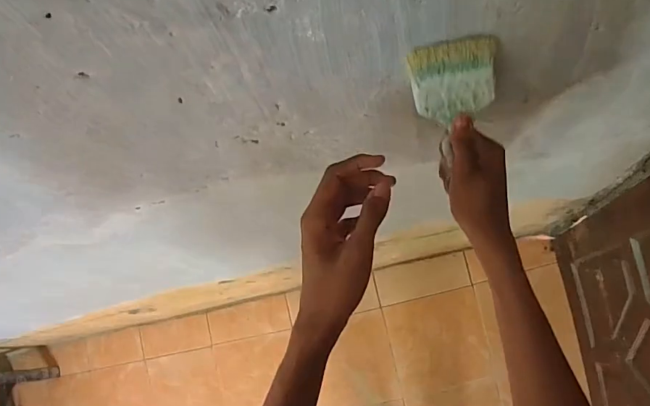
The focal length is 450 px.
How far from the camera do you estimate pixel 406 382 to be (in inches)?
50.46

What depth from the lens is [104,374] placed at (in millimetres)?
1542

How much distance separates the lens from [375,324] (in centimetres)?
137.4

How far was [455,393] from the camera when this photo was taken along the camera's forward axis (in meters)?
1.213

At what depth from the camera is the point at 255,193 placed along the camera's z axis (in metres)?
0.571

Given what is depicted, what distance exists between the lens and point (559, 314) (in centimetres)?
130.8

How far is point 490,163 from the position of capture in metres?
0.401

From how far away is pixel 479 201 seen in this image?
39.0 cm

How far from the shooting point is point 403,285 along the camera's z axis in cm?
134.5
